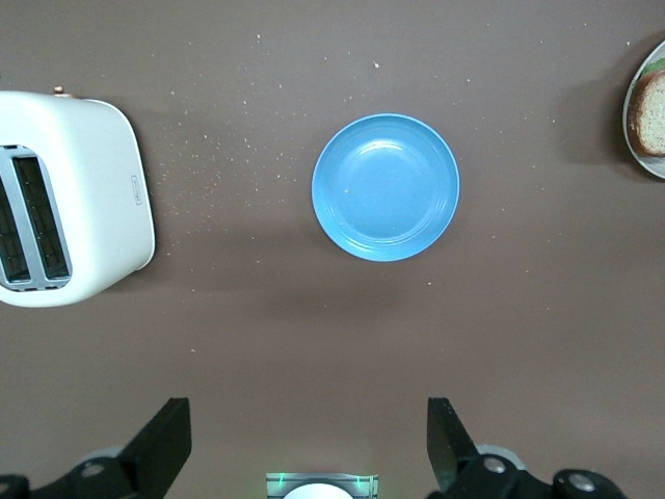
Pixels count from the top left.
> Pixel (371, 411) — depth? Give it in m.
0.663
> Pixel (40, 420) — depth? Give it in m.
0.666
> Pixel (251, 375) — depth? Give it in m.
0.644
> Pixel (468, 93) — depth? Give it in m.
0.531
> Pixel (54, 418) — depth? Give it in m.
0.665
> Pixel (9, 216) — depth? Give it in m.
0.428
